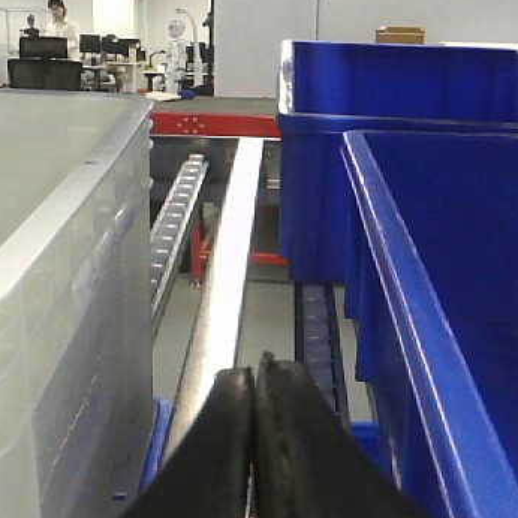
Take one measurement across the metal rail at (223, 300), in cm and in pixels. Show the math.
Real size ≈ 3.5 cm
Edges: (203, 296), (242, 305)
Size in pixels = √((242 - 203)² + (305 - 296)²) = 40 px
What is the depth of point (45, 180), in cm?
45.5
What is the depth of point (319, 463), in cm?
9.1
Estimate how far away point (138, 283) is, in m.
0.42
